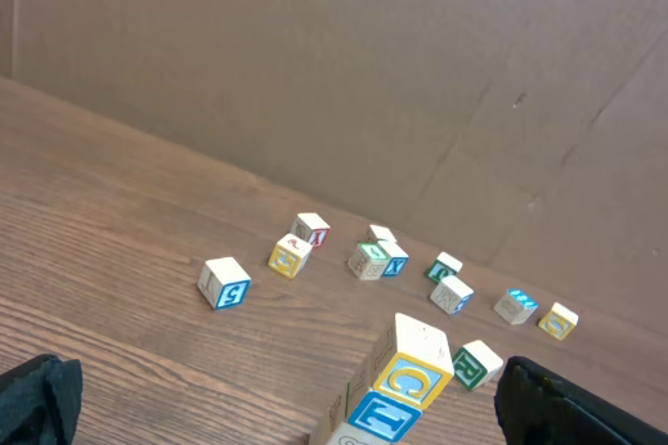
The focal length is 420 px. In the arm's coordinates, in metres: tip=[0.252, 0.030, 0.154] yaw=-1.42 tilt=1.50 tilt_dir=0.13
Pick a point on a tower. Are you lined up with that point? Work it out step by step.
Tower: at (400, 387)
Going straight down, the gripper lands: below the image
Offset right in the image ≈ 0.093 m
Offset up in the image ≈ 0.075 m
Image right, in the arm's axes = (cos(yaw), sin(yaw)) = (cos(-1.42), sin(-1.42)) = (0.150, -0.989)
Image up, in the arm's axes = (-sin(yaw), cos(yaw)) = (0.989, 0.150)
Move = offset right × image right + offset up × image up = 0.093 × (0.150, -0.989) + 0.075 × (0.989, 0.150) = (0.088, -0.081) m
New position = tip + move = (0.252, 0.030) + (0.088, -0.081) = (0.340, -0.051) m
Length of the move = √(0.088² + (-0.081)²) = 0.120 m
Lined up (within 0.02 m)? 0.120 ≥ 0.02, so no
